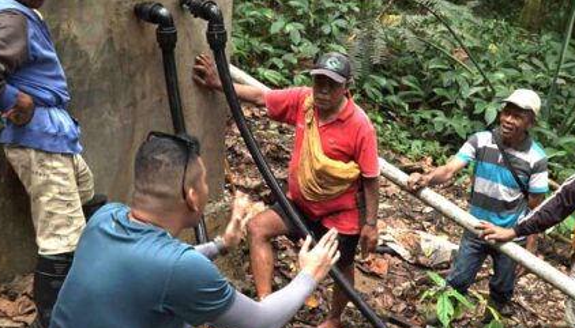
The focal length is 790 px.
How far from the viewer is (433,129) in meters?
8.68

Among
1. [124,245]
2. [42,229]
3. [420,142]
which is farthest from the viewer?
[420,142]

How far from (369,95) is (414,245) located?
268 centimetres

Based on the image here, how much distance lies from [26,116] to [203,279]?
160 centimetres

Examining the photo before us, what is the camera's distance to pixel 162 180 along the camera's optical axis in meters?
3.03

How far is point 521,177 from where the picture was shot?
4.82 m

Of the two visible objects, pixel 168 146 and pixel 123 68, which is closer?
pixel 168 146

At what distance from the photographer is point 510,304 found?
5.98 metres

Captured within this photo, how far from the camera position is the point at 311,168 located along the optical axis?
4651mm

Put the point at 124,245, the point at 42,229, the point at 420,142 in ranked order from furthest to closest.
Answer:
the point at 420,142
the point at 42,229
the point at 124,245

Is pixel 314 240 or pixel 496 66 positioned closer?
pixel 314 240

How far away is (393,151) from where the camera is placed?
8142 mm

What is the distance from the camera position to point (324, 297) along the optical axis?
18.5 ft

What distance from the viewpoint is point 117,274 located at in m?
2.88

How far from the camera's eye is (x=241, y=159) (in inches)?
279

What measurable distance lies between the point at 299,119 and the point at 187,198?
72.3 inches

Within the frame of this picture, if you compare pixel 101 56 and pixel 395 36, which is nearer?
pixel 101 56

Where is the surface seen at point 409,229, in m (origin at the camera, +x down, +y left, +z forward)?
(0.56, -1.05, 6.80)

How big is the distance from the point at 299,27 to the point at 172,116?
412cm

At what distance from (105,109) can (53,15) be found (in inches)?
27.6

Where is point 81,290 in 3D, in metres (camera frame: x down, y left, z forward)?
(0.47, 0.76, 2.95)

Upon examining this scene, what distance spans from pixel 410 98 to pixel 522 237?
4.66 meters

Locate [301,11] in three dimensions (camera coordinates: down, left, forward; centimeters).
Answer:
(-176, -17, 923)
